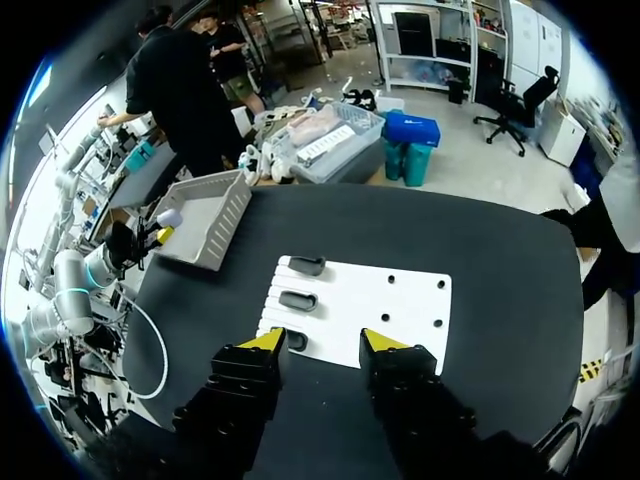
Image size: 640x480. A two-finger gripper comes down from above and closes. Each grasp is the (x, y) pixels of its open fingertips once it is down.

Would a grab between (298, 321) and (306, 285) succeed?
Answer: Yes

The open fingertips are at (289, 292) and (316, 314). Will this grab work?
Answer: No

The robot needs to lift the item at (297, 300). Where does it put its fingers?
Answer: [[298, 317], [306, 289]]

